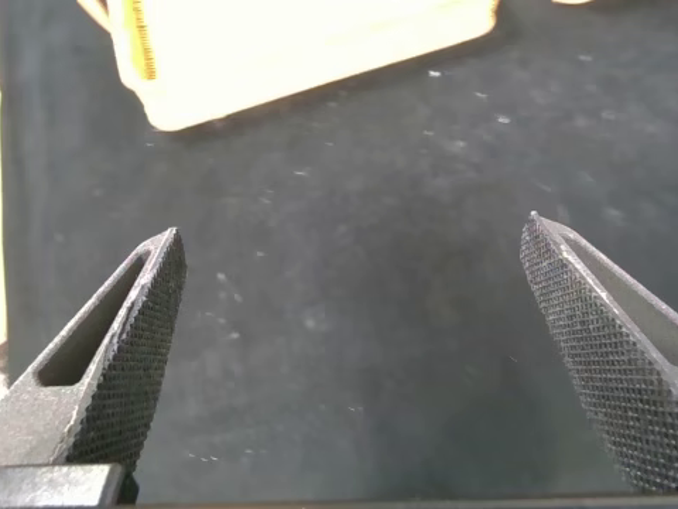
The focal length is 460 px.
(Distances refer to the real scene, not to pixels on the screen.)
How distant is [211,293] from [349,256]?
132 mm

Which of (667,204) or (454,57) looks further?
(454,57)

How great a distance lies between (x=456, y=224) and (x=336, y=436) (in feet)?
0.711

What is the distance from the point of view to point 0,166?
1.578 feet

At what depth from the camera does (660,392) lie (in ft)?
0.249

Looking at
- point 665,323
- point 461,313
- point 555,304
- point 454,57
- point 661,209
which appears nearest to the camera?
point 665,323

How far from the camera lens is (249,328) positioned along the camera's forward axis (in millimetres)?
402

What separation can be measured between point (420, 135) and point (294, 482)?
1.128 ft

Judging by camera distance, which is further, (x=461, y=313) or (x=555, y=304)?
(x=461, y=313)

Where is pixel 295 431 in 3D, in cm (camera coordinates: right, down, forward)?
(-3.5, 14.4, 36.9)

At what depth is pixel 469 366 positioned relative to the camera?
383 mm

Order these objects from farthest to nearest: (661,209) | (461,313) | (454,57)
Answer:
1. (454,57)
2. (661,209)
3. (461,313)

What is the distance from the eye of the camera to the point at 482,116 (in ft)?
1.565

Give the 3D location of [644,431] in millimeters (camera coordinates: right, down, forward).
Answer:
(52, 30, 80)

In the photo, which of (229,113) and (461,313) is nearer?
(461,313)

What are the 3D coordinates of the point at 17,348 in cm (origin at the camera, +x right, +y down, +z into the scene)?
(-29.7, 8.7, 40.4)

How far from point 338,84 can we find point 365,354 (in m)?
0.296

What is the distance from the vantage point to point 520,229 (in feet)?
1.402

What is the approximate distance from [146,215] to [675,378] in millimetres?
455

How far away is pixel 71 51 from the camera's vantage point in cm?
54.2

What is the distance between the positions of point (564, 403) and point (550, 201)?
0.182 m

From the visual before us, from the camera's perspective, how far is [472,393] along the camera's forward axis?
37.5 centimetres

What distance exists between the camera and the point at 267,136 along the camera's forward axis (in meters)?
0.482
